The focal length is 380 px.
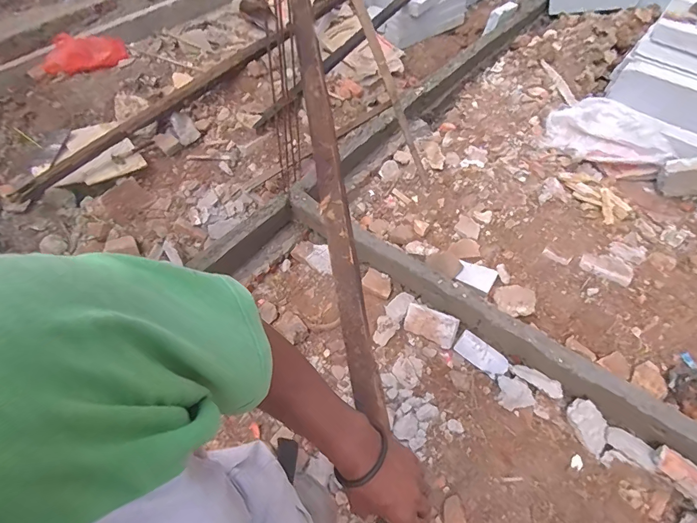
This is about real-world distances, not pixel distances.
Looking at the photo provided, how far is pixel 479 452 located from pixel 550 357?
429 mm

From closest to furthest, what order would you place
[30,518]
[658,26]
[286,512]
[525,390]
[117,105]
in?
[30,518]
[286,512]
[525,390]
[658,26]
[117,105]

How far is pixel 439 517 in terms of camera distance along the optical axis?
1.06 m

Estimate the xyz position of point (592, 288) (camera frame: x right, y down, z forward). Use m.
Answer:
(0.964, 0.106, 1.509)

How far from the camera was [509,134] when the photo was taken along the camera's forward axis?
2032 millimetres

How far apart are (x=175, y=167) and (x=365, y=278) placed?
1.14 m

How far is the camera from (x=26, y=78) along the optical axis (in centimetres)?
201.6

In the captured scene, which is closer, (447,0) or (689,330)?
(689,330)

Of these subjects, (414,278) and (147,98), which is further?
(147,98)

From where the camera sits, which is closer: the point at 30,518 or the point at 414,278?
the point at 30,518

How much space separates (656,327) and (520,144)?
3.430ft

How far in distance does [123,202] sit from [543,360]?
74.07 inches

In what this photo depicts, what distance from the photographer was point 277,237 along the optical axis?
67.99 inches

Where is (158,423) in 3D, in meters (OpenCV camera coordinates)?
(-0.077, 0.065, 0.154)

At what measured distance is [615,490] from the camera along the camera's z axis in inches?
48.70

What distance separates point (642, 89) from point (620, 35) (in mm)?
549

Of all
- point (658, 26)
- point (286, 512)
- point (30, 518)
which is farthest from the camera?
point (658, 26)

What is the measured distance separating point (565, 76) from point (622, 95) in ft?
1.25

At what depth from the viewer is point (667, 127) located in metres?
1.68

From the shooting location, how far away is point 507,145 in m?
1.98

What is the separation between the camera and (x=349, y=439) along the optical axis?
0.39 metres

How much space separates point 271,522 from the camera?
0.45 m

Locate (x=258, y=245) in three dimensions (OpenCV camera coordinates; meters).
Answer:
(-0.394, -0.070, 1.665)
